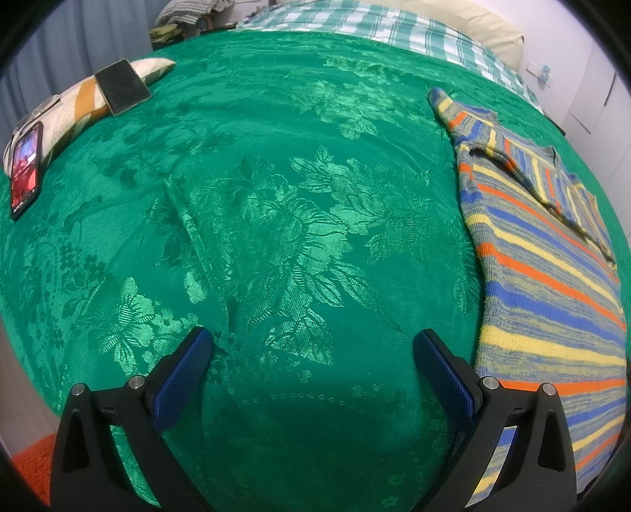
Point [366, 119] sits 20.0 centimeters from the camera.
Point [254, 232] sits 12.6 centimeters from the camera.
Point [414, 379] sits 9.3 centimeters from the camera.
Point [307, 299] sits 11.0 centimeters from the camera.
Point [302, 76] sits 25.5 centimeters from the camera.
Point [394, 440] sits 7.9 centimeters from the camera.
The depth at point [402, 217] is 13.9 centimeters.
